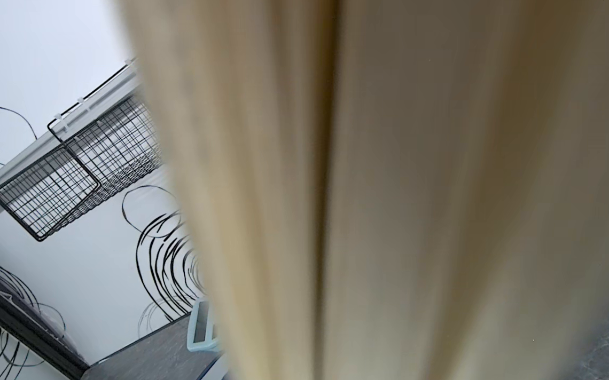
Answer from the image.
(1) Ranking the surface at (x=96, y=34) and the surface at (x=195, y=296) by distance from the camera, which comes out farther?
Solution: surface at (x=195, y=296)
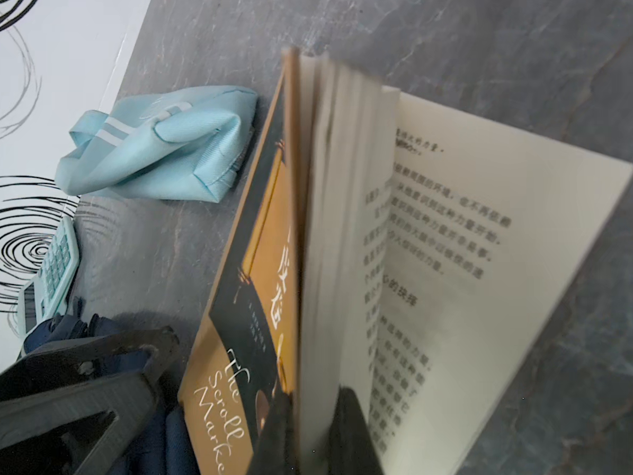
(2) Ranking the surface at (x=113, y=429) and the surface at (x=103, y=39) by distance from the camera, which comes out farther?
Solution: surface at (x=103, y=39)
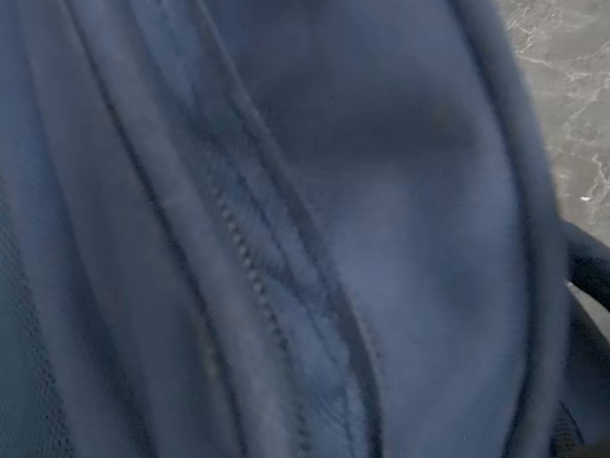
(3) Ranking the surface at (x=397, y=77) and the surface at (x=572, y=2) by distance from the camera, which comes out farther?
Solution: surface at (x=572, y=2)
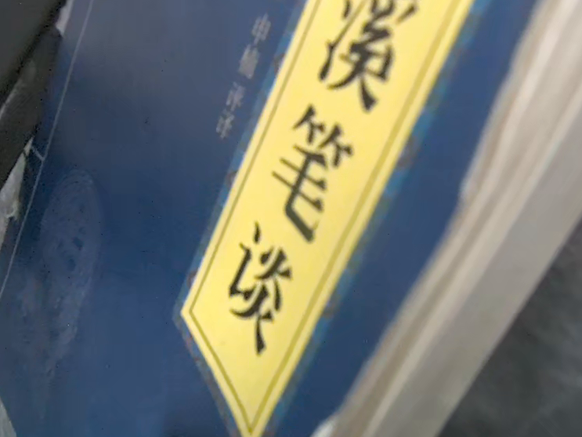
(4) Ranking the surface at (x=551, y=362) and the surface at (x=110, y=373) by distance from the camera, which comes out farther?
Solution: surface at (x=110, y=373)
